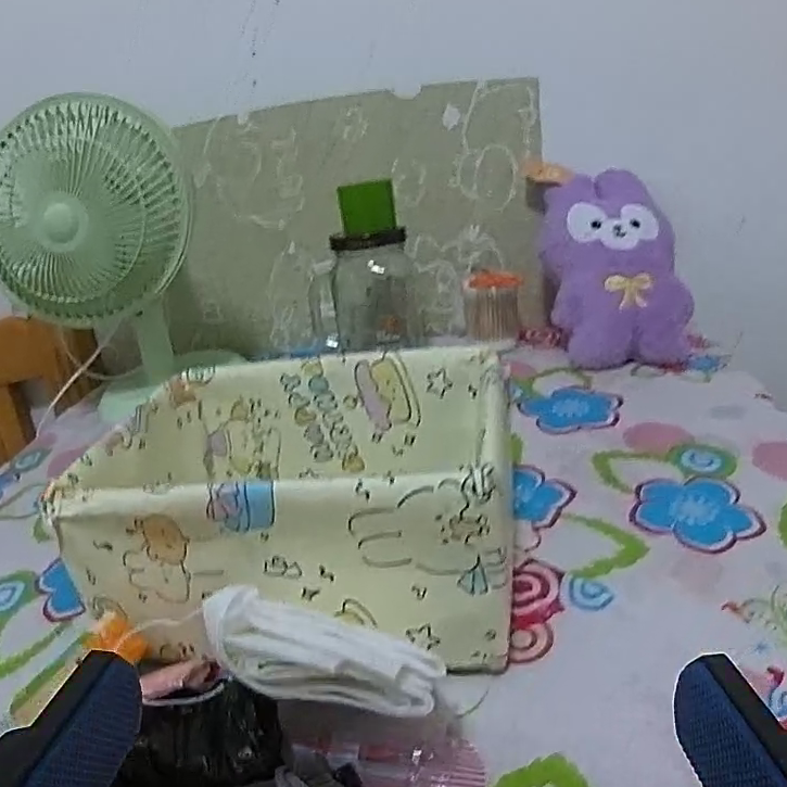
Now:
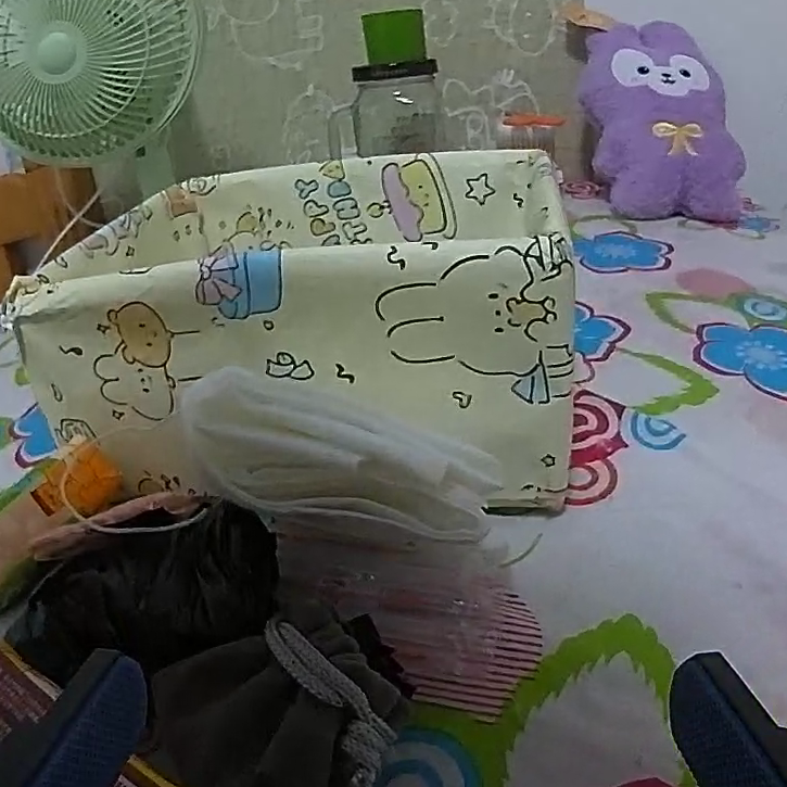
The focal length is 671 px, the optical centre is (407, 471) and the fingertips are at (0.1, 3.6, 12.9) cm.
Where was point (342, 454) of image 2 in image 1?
[325, 659]
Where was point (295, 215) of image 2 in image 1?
[282, 406]
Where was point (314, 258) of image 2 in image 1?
[298, 490]
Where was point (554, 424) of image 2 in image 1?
[493, 607]
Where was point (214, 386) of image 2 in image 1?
[230, 607]
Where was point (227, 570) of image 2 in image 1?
[243, 732]
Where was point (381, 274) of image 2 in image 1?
[351, 502]
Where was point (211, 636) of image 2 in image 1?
[233, 781]
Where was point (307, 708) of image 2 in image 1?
out of view
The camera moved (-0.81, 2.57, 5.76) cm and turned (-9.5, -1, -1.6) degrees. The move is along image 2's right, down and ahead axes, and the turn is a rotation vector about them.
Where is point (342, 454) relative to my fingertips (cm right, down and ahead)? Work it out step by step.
In image 1: (325, 659)
Lens distortion: too large to triangulate
Estimated depth ≈ 13.9 cm
Right of the camera = (x − centre x) × depth / focal length = (342 − 407) × 13.9 / 671 = -1.3 cm
Down from the camera = (y − centre y) × depth / focal length = (454 − 471) × 13.9 / 671 = -0.4 cm
From the fingertips = (right, down, depth) − fingertips = (-1.3, -0.4, 13.9) − (0.1, 3.6, 12.9) = (-1.4, -4.0, 1.0) cm
Between the fingers? no
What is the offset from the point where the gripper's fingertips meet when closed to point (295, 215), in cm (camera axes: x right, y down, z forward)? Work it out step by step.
In image 1: (282, 406)
Lens distortion: too large to triangulate
Estimated depth ≈ 31.7 cm
Right of the camera ≈ -5.6 cm
Down from the camera ≈ -12.9 cm
From the fingertips = (right, down, depth) − fingertips = (-5.6, -12.9, 31.7) − (0.1, 3.6, 12.9) = (-5.7, -16.5, 18.8) cm
Between the fingers? no
